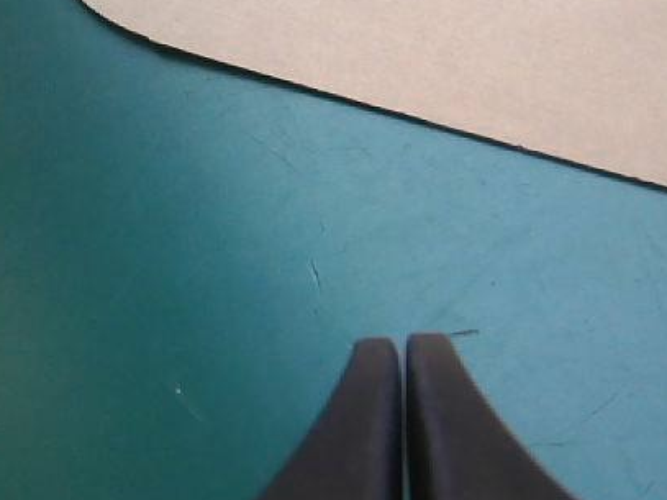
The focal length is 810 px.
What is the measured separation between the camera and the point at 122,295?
0.285m

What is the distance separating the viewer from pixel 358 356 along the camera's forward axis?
4.36 inches

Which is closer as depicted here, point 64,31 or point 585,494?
point 585,494

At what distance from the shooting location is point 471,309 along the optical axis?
0.265m

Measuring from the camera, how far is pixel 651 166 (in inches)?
10.71

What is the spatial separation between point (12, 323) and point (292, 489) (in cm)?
23.1

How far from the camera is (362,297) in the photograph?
0.272 m

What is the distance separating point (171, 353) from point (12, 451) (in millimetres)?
56

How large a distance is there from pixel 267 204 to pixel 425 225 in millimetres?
57

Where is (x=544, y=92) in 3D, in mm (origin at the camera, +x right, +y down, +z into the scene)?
(77, -58, 289)

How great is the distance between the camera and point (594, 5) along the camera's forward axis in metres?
0.299

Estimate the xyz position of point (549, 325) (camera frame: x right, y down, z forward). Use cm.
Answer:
(6.9, 2.4, 25.9)

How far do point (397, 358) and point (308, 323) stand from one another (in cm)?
16.2

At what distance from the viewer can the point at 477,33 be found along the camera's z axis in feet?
0.992

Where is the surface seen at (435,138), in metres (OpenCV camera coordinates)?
(0.037, -0.040, 0.290)

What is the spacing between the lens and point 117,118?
313mm

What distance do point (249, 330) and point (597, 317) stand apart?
0.113 m

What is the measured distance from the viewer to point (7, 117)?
0.319 m

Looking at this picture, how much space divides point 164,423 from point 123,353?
0.028 metres
